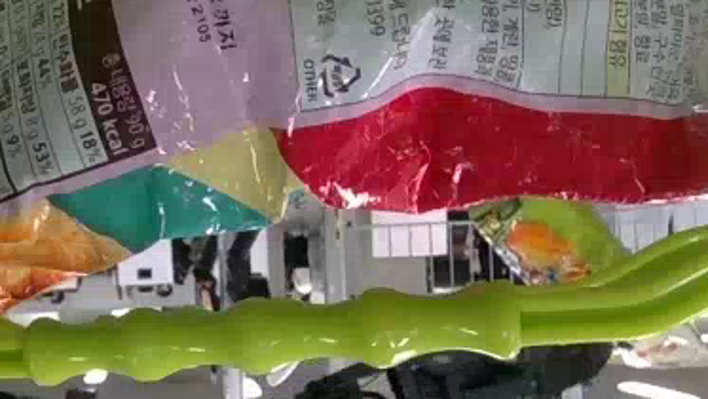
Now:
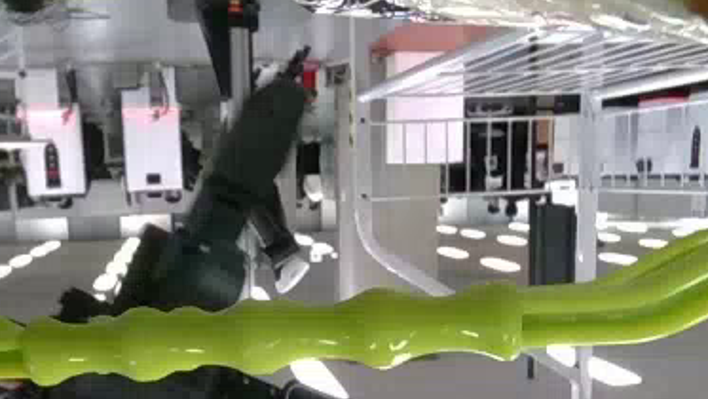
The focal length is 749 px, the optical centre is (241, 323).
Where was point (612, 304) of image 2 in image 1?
moved
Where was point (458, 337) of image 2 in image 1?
moved
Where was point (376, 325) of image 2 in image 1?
moved
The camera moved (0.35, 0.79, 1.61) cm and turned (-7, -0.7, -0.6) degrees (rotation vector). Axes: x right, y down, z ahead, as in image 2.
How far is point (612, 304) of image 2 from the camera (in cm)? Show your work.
Same point in image 1: it moved, so can't triangulate
Depth by eye ≈ 14.3 cm
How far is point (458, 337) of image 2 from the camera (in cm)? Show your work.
Same point in image 1: it moved, so can't triangulate
Depth by eye ≈ 14.2 cm
